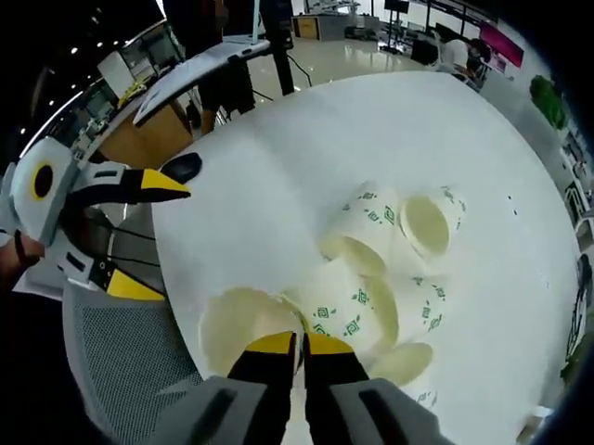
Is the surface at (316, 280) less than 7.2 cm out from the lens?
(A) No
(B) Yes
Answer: A
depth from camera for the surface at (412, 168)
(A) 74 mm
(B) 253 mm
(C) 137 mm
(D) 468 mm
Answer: B
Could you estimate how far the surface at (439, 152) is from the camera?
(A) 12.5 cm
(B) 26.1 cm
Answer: B
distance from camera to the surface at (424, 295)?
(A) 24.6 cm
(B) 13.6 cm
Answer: B
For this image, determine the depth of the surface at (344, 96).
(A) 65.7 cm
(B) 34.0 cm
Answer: B
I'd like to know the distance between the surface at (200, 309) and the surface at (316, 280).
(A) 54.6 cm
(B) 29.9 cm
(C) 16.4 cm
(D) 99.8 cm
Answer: C
